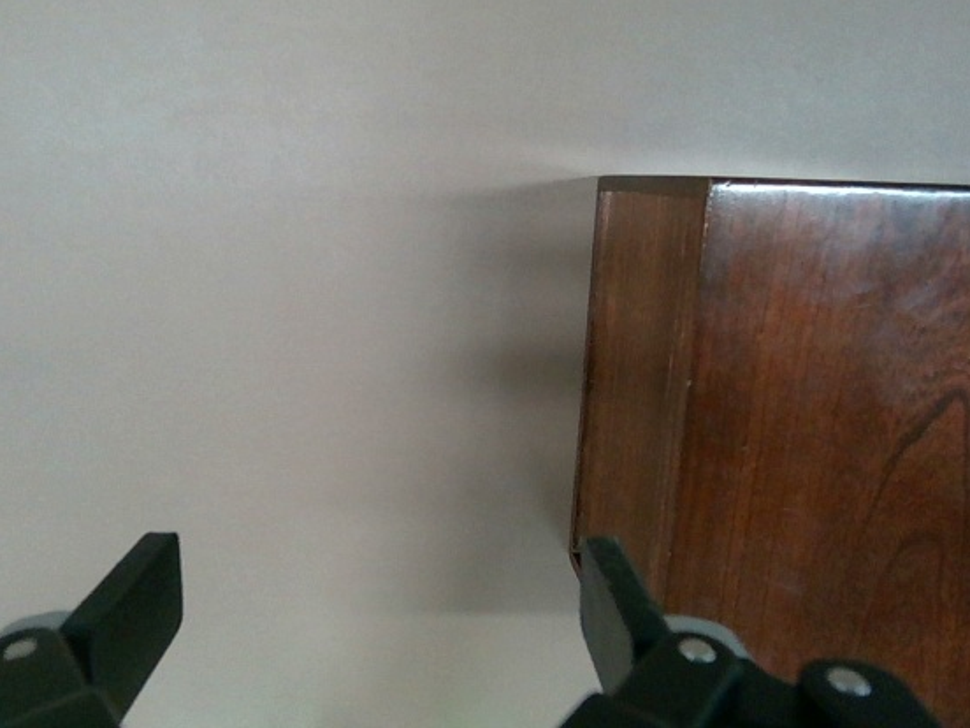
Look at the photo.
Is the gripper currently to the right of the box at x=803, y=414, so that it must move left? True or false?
False

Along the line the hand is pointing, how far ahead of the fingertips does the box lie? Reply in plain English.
That'd be 22.2 cm.

